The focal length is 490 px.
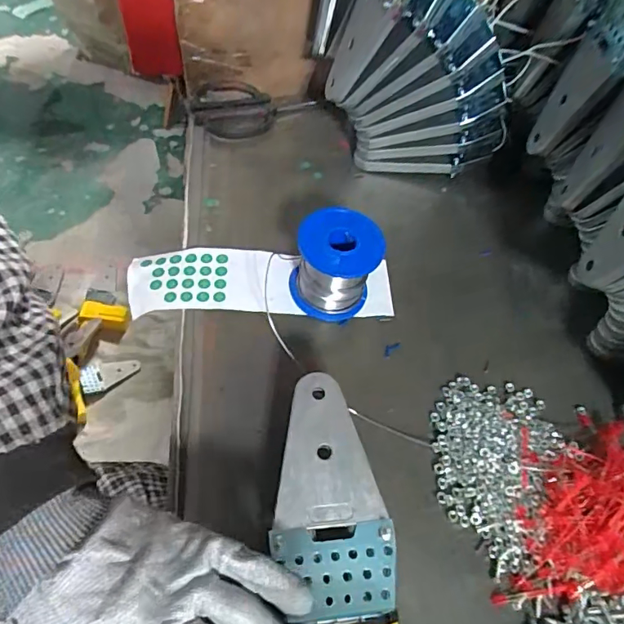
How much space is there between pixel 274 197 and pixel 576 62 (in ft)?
0.896

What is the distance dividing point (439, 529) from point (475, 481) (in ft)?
0.137

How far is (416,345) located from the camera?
0.402m

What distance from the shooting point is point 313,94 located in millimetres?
543

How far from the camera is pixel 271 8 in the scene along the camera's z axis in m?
0.476

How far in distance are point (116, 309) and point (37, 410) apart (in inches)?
43.34

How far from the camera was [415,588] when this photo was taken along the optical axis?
0.303 meters

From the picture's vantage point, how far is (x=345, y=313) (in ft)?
1.331

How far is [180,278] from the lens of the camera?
40.1cm

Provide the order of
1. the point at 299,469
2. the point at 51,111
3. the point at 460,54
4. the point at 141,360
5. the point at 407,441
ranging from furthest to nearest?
the point at 51,111
the point at 141,360
the point at 460,54
the point at 407,441
the point at 299,469

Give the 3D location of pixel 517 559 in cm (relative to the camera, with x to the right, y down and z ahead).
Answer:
(13.2, 16.0, 31.9)

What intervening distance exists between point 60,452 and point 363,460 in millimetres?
165

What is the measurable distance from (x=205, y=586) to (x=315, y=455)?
0.094m

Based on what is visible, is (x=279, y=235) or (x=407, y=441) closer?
(x=407, y=441)

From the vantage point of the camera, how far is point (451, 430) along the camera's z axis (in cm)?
35.8

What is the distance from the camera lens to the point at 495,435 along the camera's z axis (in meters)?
0.356

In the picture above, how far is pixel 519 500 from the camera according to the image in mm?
337

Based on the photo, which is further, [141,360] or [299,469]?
[141,360]

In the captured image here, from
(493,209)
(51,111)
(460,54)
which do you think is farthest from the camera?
(51,111)

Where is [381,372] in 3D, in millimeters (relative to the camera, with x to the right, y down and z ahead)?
(54, 46, 381)

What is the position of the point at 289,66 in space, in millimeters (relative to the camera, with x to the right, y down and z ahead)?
(-24, -260, 525)

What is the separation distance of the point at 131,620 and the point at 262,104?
0.467 m
